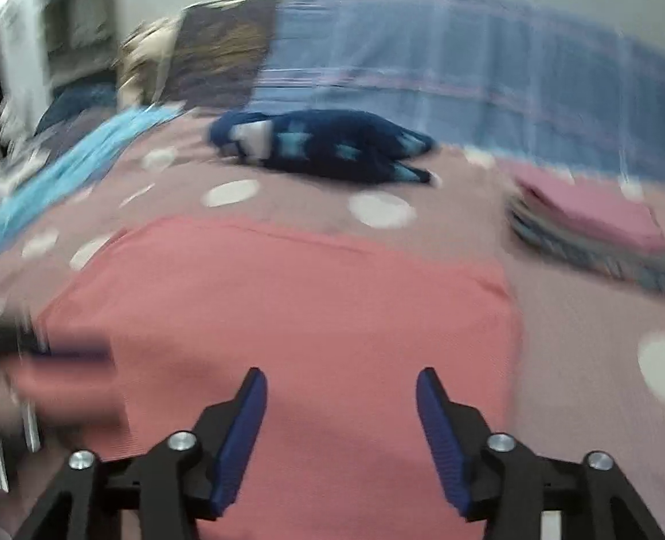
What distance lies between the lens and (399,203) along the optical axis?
15.87 inches

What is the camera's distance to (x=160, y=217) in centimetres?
39.0

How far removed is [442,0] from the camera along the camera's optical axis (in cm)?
81.8

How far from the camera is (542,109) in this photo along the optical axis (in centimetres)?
77.6

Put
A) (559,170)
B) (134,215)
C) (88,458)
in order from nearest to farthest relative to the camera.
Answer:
(88,458), (134,215), (559,170)

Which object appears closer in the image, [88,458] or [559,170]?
[88,458]

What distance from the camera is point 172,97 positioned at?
112.4 centimetres

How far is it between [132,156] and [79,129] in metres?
0.31

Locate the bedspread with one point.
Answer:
[626,437]

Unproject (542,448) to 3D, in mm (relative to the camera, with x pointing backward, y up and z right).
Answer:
(-167, -108, 129)

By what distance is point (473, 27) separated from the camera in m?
0.80

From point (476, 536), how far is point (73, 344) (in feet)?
0.81

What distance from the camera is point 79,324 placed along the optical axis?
24.9 centimetres

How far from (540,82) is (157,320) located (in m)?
1.06

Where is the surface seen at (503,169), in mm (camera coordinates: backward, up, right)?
(-691, 225, 374)

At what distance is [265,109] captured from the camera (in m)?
1.01

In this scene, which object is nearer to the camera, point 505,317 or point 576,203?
point 505,317

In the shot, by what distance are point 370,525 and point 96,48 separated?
426.9 centimetres
